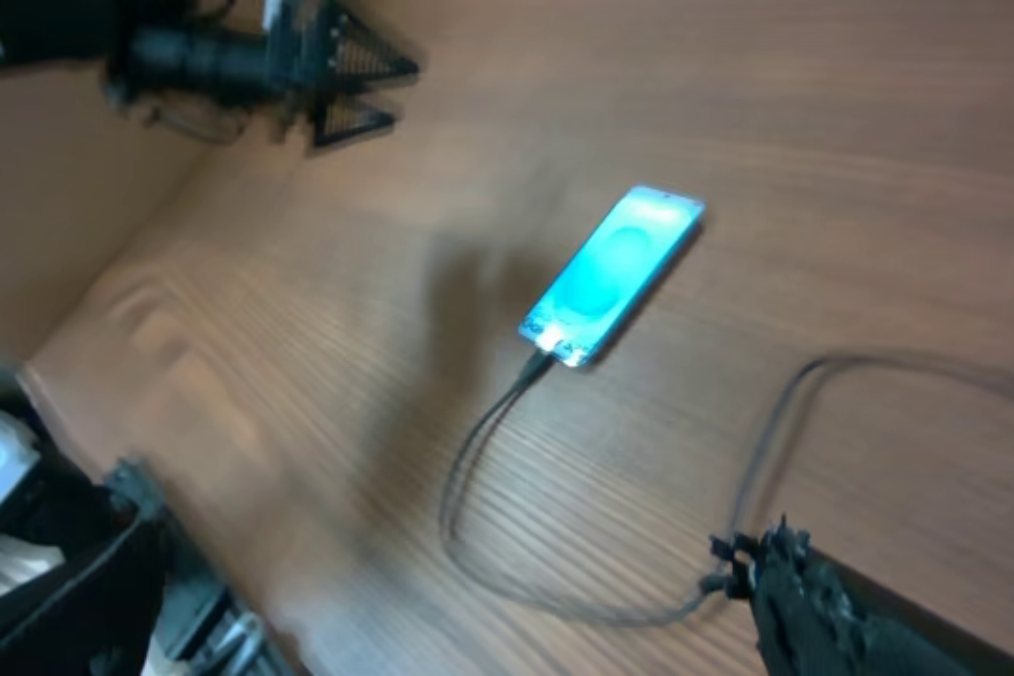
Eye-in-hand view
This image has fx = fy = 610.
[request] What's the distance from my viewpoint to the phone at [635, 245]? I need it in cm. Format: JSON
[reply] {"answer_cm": 46}
